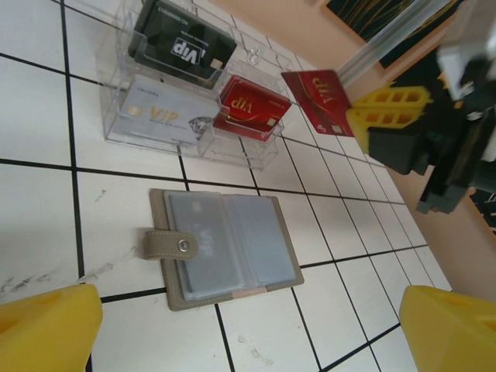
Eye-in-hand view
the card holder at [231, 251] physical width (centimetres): 10.1
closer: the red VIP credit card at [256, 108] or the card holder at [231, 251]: card holder
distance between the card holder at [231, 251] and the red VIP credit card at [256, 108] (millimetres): 160
